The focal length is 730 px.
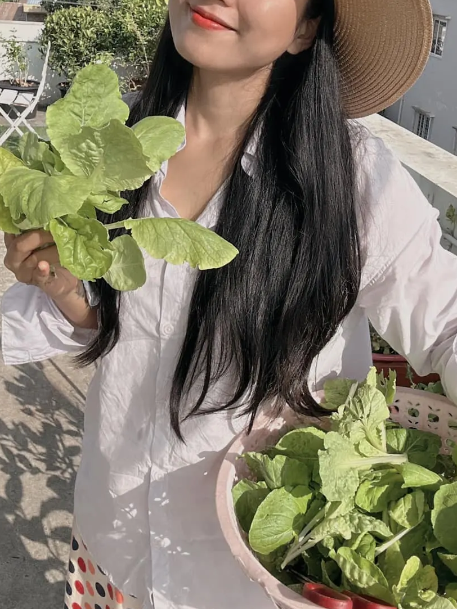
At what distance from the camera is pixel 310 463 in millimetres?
946

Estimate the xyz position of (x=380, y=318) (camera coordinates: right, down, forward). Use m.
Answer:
(0.20, 0.02, 1.00)

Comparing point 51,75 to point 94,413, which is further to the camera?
point 51,75

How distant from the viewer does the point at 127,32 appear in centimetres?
762

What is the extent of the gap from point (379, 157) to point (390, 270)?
0.58 ft

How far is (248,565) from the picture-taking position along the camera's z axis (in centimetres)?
82

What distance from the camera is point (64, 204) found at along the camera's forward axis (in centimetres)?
70

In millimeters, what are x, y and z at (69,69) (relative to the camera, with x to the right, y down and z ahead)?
(-1988, -2935, 8703)

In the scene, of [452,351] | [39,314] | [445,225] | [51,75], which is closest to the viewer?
[452,351]

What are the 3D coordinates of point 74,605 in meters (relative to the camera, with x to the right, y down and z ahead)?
(-0.27, 0.51, 1.32)

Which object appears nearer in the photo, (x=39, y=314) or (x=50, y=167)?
(x=50, y=167)

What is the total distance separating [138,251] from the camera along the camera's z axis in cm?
78

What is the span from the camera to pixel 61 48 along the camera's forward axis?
28.2ft

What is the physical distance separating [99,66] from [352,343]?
0.57 m

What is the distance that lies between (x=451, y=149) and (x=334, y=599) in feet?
45.9

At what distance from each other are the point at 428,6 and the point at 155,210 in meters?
0.49

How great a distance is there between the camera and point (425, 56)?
3.53 ft

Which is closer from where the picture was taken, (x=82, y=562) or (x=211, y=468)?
(x=211, y=468)

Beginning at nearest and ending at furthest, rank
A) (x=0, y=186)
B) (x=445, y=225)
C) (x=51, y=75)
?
(x=0, y=186) → (x=445, y=225) → (x=51, y=75)

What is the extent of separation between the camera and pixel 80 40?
835 centimetres

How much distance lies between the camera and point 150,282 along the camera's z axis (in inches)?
40.3

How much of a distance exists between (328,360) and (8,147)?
553 millimetres

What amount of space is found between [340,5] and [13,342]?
71 centimetres
